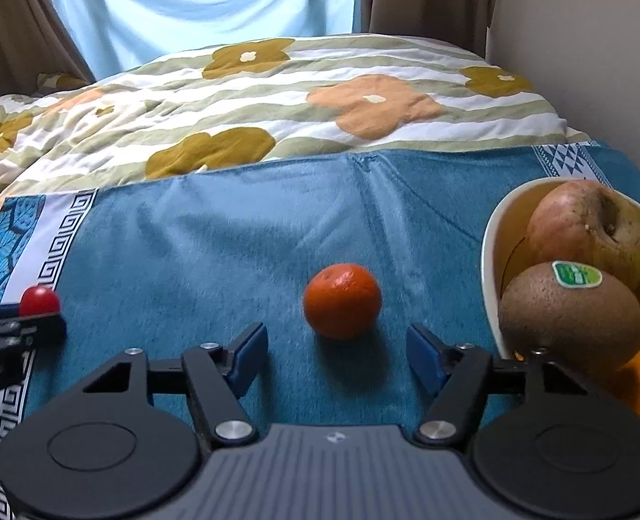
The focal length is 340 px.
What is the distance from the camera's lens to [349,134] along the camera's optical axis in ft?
2.052

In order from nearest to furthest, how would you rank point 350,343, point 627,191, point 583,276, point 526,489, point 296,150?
point 526,489 < point 583,276 < point 350,343 < point 627,191 < point 296,150

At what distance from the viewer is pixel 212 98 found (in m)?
0.762

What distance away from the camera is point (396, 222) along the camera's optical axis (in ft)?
0.708

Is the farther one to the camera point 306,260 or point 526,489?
point 306,260

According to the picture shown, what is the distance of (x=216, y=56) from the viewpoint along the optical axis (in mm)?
928

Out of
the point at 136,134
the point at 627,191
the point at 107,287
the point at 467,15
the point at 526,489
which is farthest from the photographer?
the point at 467,15

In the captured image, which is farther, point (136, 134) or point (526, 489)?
point (136, 134)

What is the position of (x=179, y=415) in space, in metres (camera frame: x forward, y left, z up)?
(0.131, 0.061, -0.067)

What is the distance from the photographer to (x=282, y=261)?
0.201 meters

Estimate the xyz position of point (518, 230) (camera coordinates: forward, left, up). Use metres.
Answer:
(0.179, -0.116, 0.017)

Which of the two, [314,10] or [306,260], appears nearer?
[306,260]

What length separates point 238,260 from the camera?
20.3 cm

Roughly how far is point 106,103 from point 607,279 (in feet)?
3.592

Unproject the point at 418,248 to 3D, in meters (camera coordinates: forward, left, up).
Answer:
(0.202, -0.058, 0.007)

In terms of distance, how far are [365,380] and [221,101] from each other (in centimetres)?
76.9

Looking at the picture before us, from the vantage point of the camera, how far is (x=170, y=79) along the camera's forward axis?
872 millimetres

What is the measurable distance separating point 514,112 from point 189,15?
1265 millimetres

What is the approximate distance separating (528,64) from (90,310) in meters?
1.318

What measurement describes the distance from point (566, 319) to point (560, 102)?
3.582 feet

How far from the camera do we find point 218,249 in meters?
0.208

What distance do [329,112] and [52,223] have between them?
57.0cm

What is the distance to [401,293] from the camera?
7.23 inches
